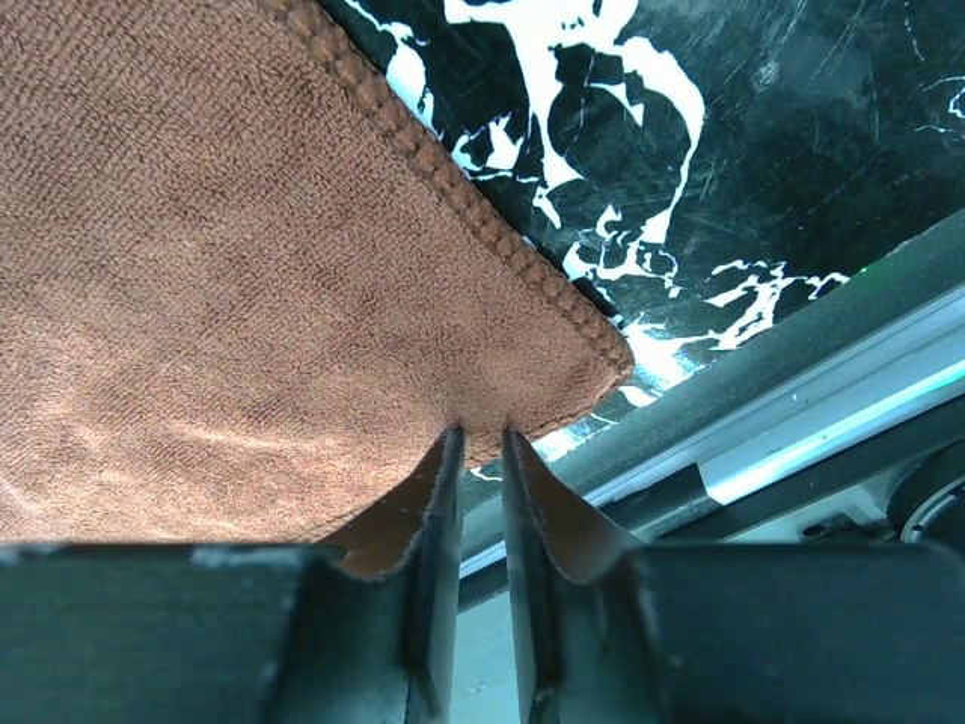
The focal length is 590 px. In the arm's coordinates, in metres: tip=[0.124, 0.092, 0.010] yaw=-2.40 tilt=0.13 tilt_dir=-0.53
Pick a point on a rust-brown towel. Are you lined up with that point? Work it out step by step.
Rust-brown towel: at (263, 290)
Going straight down, the gripper lands at: (481, 437)
Offset right in the image ~ -0.044 m
Offset up in the image ~ 0.047 m
Image right, in the arm's axes = (cos(yaw), sin(yaw)) = (cos(-2.40), sin(-2.40)) = (-0.737, -0.675)
Image up, in the arm's axes = (-sin(yaw), cos(yaw)) = (0.675, -0.737)
Move = offset right * image right + offset up * image up = -0.044 * (-0.737, -0.675) + 0.047 * (0.675, -0.737) = (0.064, -0.005) m
Target = tip + move = (0.124, 0.092) + (0.064, -0.005) = (0.188, 0.087) m
Distance to move = sqrt(0.064**2 + (-0.005)**2) = 0.064 m
Lined up (within 0.02 m)? 0.064 >= 0.02, so no
